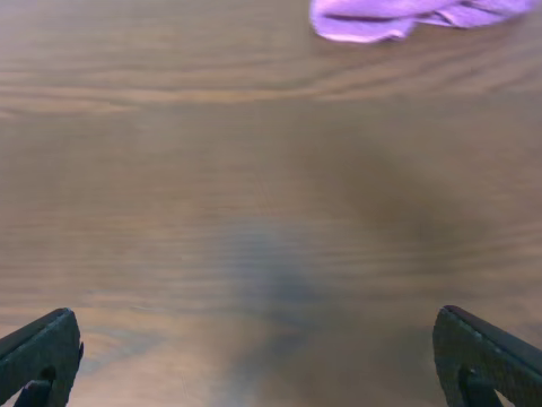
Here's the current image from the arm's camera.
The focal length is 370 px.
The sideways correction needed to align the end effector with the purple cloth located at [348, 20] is 8 centimeters to the right.
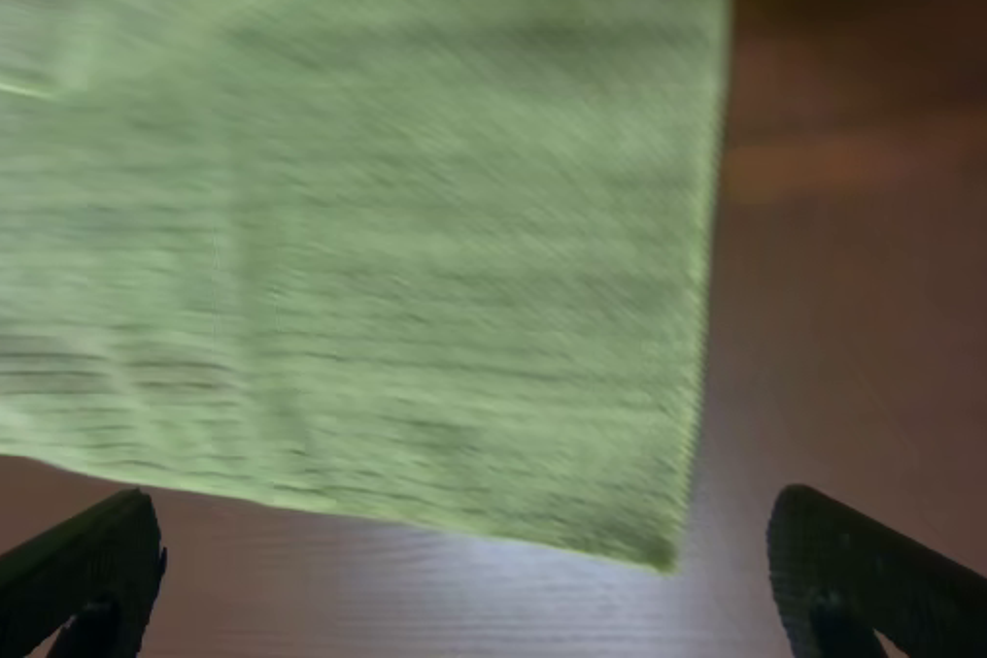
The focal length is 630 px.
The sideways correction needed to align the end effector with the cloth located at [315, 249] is 5 centimeters to the left.
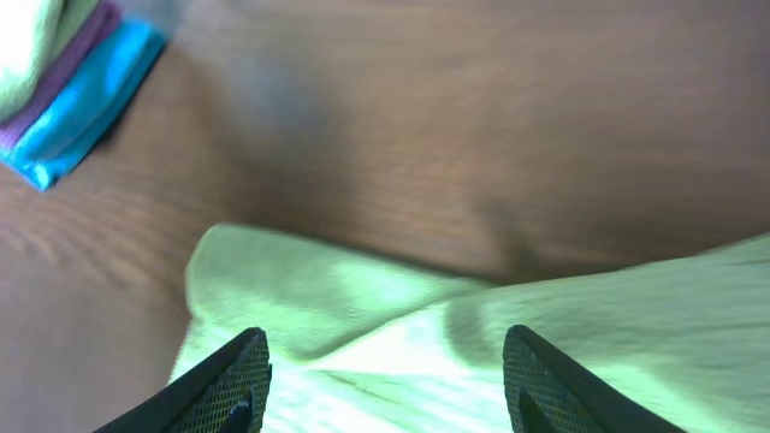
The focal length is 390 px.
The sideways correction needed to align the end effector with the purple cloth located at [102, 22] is 23 centimeters to the left.
